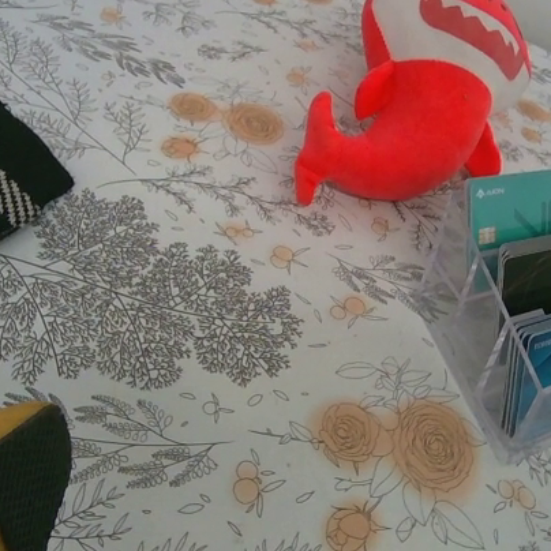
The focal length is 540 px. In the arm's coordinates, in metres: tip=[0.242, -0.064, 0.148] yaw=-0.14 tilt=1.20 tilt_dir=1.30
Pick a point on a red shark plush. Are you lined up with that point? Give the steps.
Red shark plush: at (428, 90)
Spot straight below the gripper: below the picture
Gap right in the picture ~ 0.093 m
Gap up in the picture ~ 0.241 m
Picture right, in the arm's axes = (cos(yaw), sin(yaw)) = (cos(-0.14), sin(-0.14)) = (0.990, -0.140)
Picture up, in the arm's axes = (-sin(yaw), cos(yaw)) = (0.140, 0.990)
Move = gap right * picture right + gap up * picture up = 0.093 * (0.990, -0.140) + 0.241 * (0.140, 0.990) = (0.126, 0.226) m
New position = tip + move = (0.242, -0.064) + (0.126, 0.226) = (0.368, 0.162) m
Length of the move = sqrt(0.126**2 + 0.226**2) = 0.259 m
Lined up (within 0.02 m)? 0.259 >= 0.02, so no
